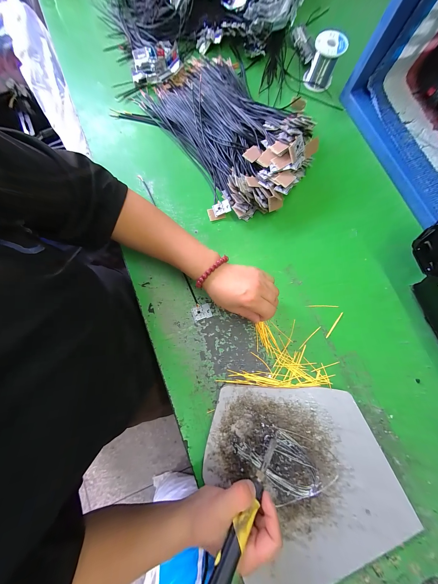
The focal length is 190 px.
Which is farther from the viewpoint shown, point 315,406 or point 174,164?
point 174,164

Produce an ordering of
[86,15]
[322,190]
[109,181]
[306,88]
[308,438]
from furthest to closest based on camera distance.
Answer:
[86,15], [306,88], [322,190], [308,438], [109,181]

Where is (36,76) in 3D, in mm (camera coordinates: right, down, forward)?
(-431, -510, 448)

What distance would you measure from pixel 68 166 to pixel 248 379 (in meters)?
0.38

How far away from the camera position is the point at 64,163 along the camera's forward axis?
0.723ft

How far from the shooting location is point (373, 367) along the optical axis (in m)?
0.32

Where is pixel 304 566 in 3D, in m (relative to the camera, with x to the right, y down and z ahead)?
(0.116, 0.372, 0.256)

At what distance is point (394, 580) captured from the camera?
266 millimetres

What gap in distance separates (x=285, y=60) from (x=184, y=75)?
234 mm

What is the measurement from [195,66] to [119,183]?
39.9 cm

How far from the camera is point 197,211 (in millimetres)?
366

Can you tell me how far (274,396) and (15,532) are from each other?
290 millimetres

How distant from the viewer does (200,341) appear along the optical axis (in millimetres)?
324

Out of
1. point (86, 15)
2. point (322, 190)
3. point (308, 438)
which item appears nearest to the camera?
point (308, 438)

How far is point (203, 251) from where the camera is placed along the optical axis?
27.7 cm

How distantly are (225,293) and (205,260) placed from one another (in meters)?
0.06

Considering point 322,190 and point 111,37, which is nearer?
point 322,190

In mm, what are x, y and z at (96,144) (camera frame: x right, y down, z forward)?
(-257, -310, 397)

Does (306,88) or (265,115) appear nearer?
(265,115)

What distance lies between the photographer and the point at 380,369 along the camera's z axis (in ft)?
1.05

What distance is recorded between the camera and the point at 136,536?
9.00 inches

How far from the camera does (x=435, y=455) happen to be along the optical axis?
29.7cm

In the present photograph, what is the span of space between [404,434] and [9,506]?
0.49 m
